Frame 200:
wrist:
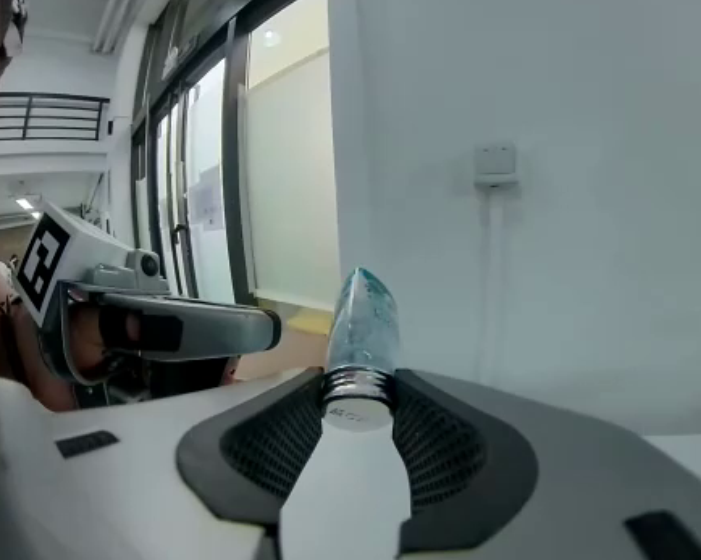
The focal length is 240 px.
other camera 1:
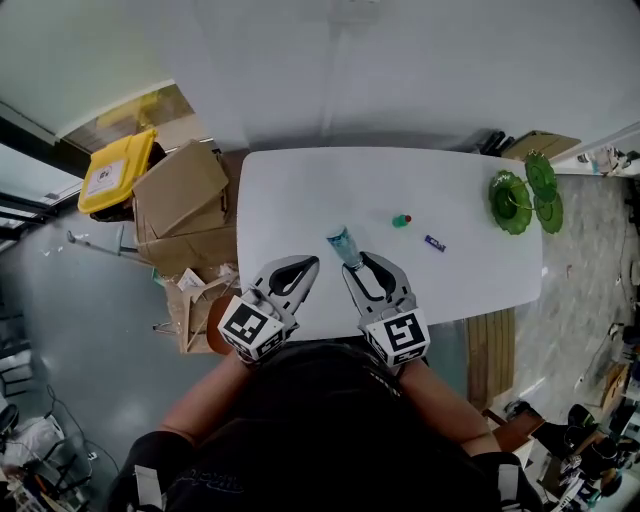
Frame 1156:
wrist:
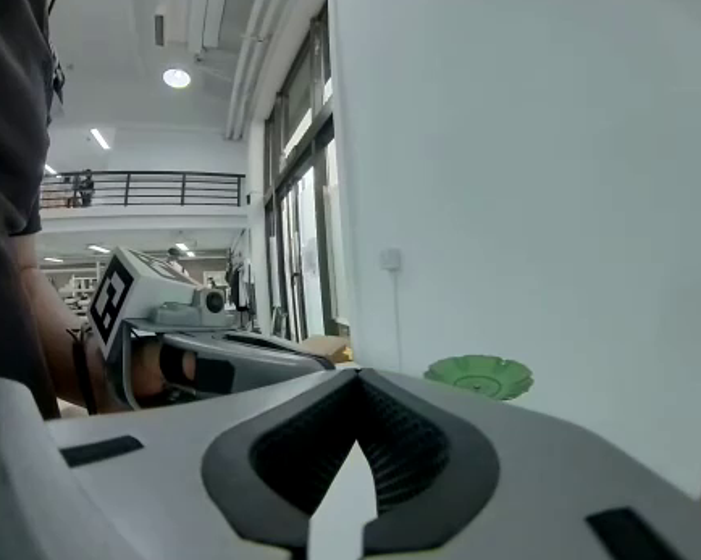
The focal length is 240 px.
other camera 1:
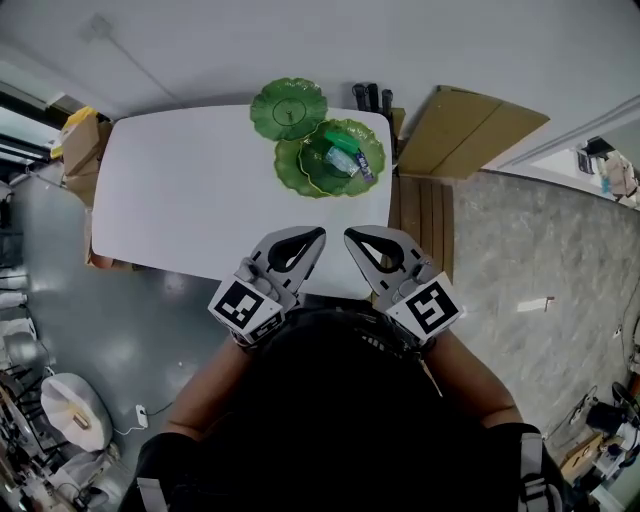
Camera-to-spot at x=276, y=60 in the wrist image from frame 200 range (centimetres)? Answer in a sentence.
The depth is 105.0 cm.

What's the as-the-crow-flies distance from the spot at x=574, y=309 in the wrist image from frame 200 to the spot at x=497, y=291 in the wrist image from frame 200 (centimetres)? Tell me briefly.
Best guess: 17.3 cm.

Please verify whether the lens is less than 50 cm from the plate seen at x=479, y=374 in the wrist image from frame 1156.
Yep.

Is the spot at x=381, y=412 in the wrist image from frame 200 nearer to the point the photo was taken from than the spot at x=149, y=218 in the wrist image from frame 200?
Yep.

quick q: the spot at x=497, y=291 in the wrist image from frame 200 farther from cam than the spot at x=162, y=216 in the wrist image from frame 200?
Nope.

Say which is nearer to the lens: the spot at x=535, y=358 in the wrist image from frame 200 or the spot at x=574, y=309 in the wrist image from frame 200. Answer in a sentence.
The spot at x=574, y=309 in the wrist image from frame 200 is closest.

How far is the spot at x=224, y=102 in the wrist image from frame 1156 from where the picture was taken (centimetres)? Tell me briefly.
Estimated at 483.2 cm.

